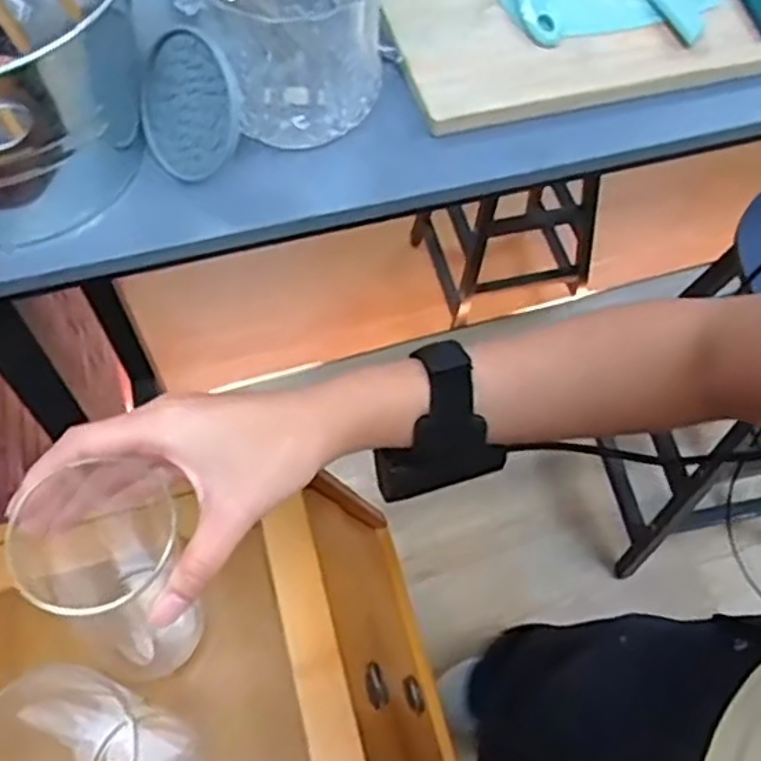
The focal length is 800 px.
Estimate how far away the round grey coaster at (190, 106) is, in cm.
52.7
